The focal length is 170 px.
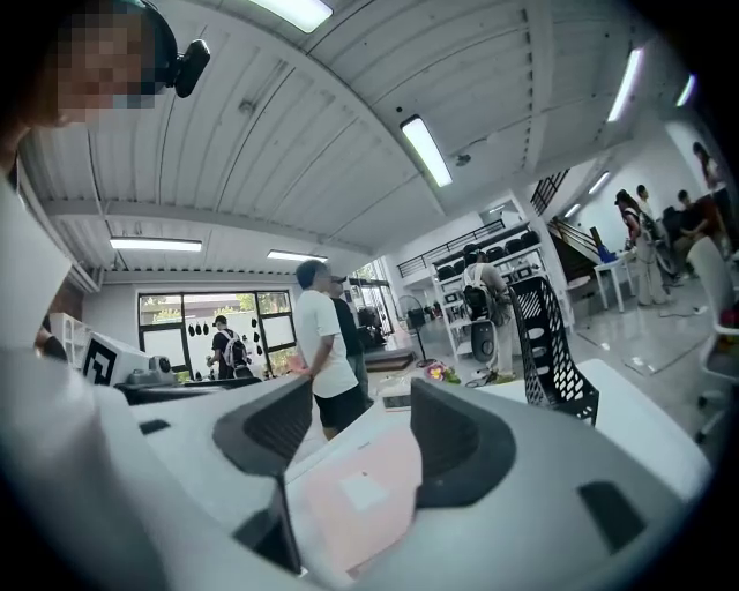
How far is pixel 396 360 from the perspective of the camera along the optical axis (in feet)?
11.835

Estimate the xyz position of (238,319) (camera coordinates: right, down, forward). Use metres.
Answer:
(-2.655, 0.527, 3.366)

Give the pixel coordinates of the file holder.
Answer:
(547,341)

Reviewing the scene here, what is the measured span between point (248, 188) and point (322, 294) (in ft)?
5.391

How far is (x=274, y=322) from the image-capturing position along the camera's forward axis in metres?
3.971

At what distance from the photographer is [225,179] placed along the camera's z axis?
1.357 meters

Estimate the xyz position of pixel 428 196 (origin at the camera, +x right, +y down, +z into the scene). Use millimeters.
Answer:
(1080, -1536, 2404)

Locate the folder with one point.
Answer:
[358,495]

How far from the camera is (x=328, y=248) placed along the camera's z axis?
3485 millimetres

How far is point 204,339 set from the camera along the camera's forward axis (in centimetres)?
274.8

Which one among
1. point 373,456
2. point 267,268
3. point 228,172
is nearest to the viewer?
point 373,456

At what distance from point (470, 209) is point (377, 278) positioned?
3126mm

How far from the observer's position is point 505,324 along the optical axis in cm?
145.3

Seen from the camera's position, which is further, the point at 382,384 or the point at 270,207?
the point at 382,384

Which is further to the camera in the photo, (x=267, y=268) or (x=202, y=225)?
(x=267, y=268)

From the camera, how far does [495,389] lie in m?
0.423

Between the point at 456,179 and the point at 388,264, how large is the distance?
3192mm

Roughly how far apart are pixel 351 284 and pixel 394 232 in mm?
1949

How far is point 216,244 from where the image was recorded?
2254 millimetres
